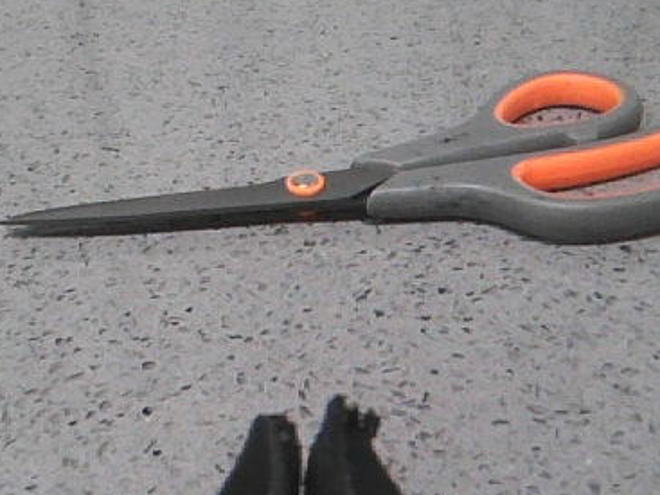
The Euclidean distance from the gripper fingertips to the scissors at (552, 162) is 15.2 cm.
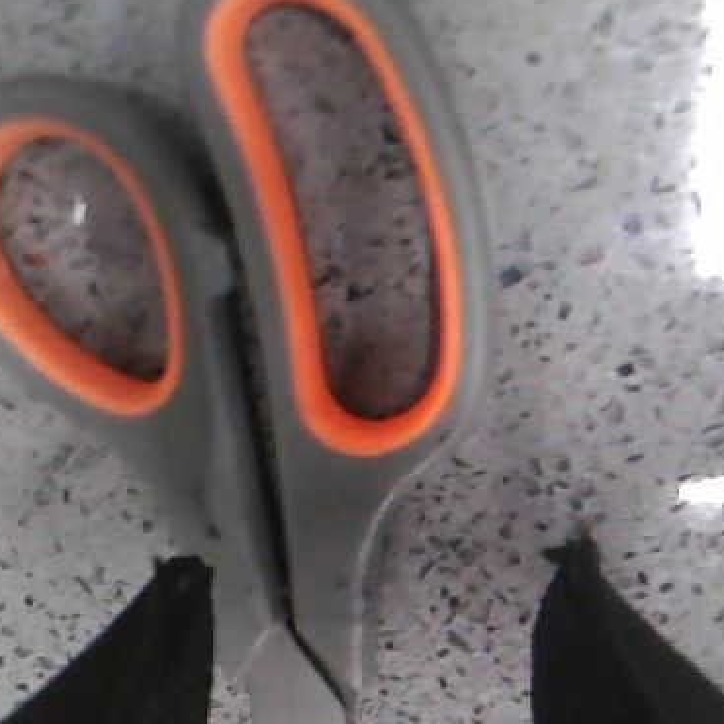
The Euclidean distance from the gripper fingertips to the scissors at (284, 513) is 2.9 cm.
